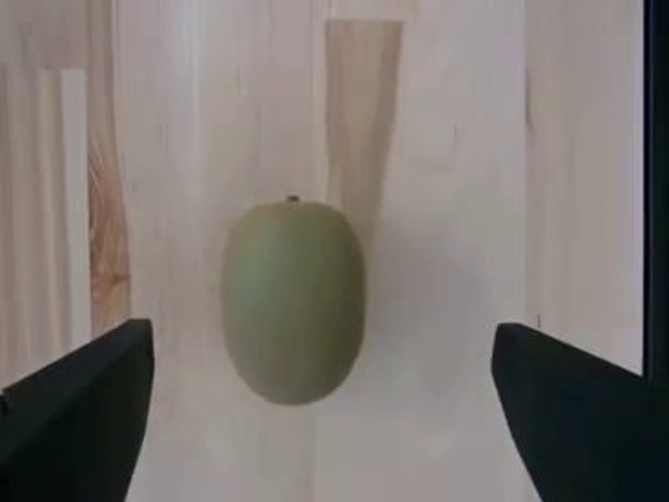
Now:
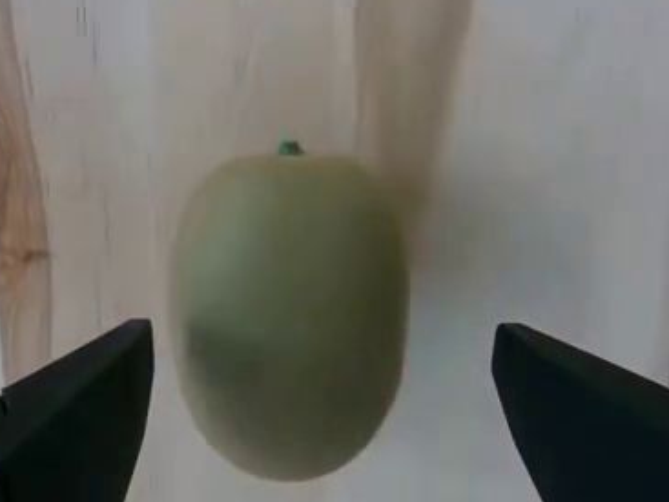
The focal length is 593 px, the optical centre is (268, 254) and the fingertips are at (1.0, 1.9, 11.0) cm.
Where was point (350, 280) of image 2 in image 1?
[334, 270]
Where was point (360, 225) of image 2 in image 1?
[337, 242]
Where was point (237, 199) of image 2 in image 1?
[267, 227]
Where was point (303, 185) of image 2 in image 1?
[301, 219]
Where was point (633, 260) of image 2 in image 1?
[506, 273]
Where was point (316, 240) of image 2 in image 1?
[314, 248]
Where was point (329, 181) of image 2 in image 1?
[317, 216]
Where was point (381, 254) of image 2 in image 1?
[349, 258]
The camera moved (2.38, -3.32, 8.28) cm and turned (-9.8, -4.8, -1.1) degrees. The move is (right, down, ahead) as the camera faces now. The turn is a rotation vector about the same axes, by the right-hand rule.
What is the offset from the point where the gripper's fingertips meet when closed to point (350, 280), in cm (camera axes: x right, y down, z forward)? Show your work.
Same point in image 1: (334, 270)
Lens distortion: small
Corrected for the turn = (334, 270) rotated by (9.8, 4.8, 1.1) degrees = (387, 169)
Parallax in y = 169 - 280 = -111 px
Pixels from centre = 169 - 254 = -85 px
Depth = (focal length × move down - pixels from centre × move ahead) / parallax = (593 × (-3.32) - (-85) × 8.28) / (-111) = (-1968.76 - (-703.8)) / (-111) = -1264.96 / (-111) = 11.4 cm
Right of the camera = (x - centre x) × depth / focal length = (350 - 268) × 11.4 / 593 = 1.6 cm
Down from the camera = (y - centre y) × depth / focal length = (280 - 254) × 11.4 / 593 = 0.5 cm
From the fingertips = (right, down, depth) - fingertips = (1.6, 0.5, 11.4) - (1.0, 1.9, 11.0) = (0.6, -1.4, 0.4) cm
Between the fingers? maybe
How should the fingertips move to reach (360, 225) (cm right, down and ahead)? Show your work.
Same point in image 1: (337, 242)
Lens distortion: small
Corrected for the turn = (337, 242) rotated by (9.8, 4.8, 1.1) degrees = (391, 140)
Parallax in y = 140 - 225 = -85 px
Pixels from centre = 140 - 254 = -114 px
Depth = (focal length × move down - pixels from centre × move ahead) / parallax = (593 × (-3.32) - (-114) × 8.28) / (-85) = (-1968.76 - (-943.92)) / (-85) = -1024.84 / (-85) = 12.1 cm
Right of the camera = (x - centre x) × depth / focal length = (360 - 268) × 12.1 / 593 = 1.9 cm
Down from the camera = (y - centre y) × depth / focal length = (225 - 254) × 12.1 / 593 = -0.6 cm
From the fingertips = (right, down, depth) - fingertips = (1.9, -0.6, 12.1) - (1.0, 1.9, 11.0) = (0.9, -2.5, 1.1) cm
Between the fingers? no
